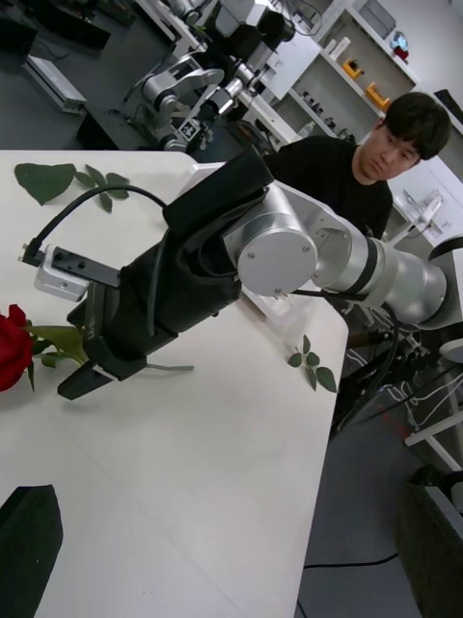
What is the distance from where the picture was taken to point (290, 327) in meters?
0.860

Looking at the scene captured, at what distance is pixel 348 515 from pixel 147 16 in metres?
6.706

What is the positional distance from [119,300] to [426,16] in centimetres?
545.9

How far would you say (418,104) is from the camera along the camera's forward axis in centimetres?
96.3

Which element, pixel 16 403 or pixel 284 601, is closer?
pixel 16 403

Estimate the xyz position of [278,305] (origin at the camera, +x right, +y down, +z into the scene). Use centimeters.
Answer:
(11.1, -0.8, 86.2)

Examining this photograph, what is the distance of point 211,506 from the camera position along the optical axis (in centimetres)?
43.9

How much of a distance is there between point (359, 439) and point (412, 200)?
1.769 meters

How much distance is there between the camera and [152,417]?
461 millimetres

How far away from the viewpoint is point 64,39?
3.138 meters

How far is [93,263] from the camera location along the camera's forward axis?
34.0 centimetres

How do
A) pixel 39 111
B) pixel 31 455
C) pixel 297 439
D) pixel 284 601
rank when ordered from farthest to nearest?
pixel 39 111 > pixel 297 439 > pixel 284 601 > pixel 31 455

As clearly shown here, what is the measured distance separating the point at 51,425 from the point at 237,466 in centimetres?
24.6

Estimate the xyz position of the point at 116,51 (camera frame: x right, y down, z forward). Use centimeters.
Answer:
(-116.5, -265.5, 385.3)

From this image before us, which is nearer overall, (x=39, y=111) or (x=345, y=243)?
(x=345, y=243)

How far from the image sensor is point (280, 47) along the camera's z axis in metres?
2.606

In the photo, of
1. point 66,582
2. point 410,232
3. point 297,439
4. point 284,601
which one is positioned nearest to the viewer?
point 66,582

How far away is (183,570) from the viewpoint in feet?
1.221

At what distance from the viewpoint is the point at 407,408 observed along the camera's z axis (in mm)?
3055

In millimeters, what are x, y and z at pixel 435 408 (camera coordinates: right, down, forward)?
(1742, 844, 3174)

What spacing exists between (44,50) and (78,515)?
133.45 inches

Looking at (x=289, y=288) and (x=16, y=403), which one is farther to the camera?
(x=16, y=403)

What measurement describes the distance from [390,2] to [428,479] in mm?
4872
